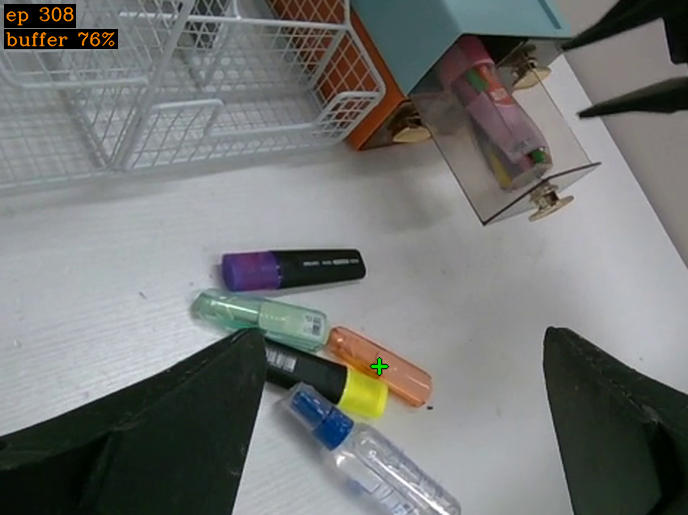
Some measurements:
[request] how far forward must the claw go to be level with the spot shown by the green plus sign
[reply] 4.7 inches
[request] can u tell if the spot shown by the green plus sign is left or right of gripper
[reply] left
